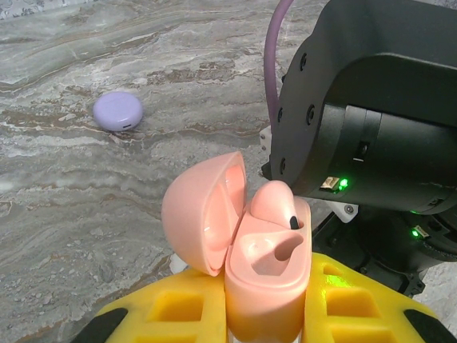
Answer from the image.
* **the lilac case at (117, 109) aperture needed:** 48 mm
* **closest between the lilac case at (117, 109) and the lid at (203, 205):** the lid
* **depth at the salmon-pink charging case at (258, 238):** 81 mm
